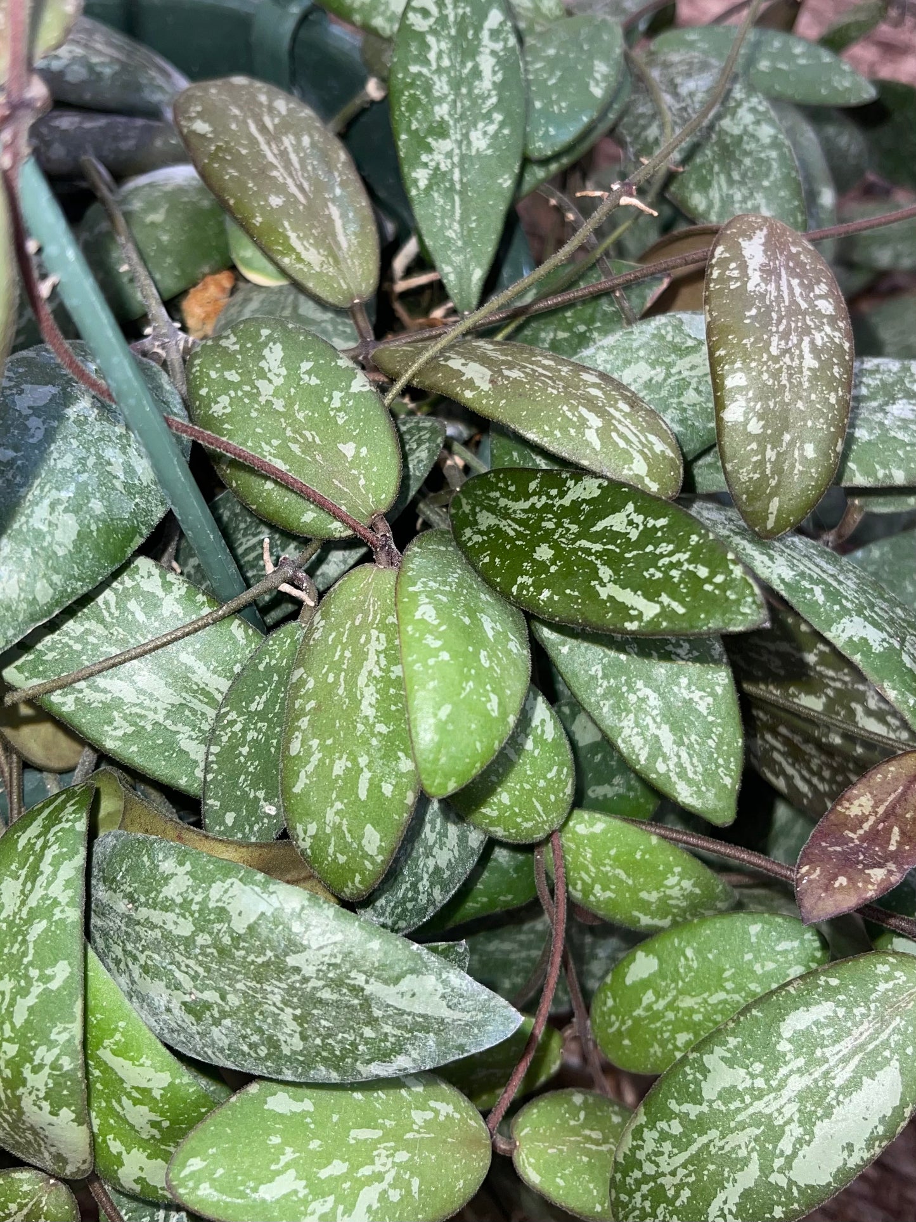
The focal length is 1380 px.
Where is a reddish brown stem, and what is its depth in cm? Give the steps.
Location: (548, 987)
Opposite edges: (491, 1136), (557, 832)
Size in the image = √((557 - 491)² + (1136 - 832)²) = 311 px
True size ≈ 7.4 cm
Depth = focal length × true size / size in the image = 1380 × 7.4 / 311 = 32.8 cm
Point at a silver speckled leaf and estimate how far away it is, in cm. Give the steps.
Location: (275, 971)
Opposite edges: (92, 905), (487, 1045)
Size in the image = √((487 - 92)² + (1045 - 905)²) = 419 px
True size ≈ 8.6 cm
Depth = focal length × true size / size in the image = 1380 × 8.6 / 419 = 28.3 cm
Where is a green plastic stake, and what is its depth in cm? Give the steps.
Location: (126, 383)
Opposite edges: (23, 167), (262, 628)
Size in the image = √((262 - 23)² + (628 - 167)²) = 519 px
True size ≈ 10.1 cm
Depth = focal length × true size / size in the image = 1380 × 10.1 / 519 = 26.9 cm
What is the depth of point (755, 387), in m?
0.297
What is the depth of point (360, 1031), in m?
0.279
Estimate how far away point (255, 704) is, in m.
0.314
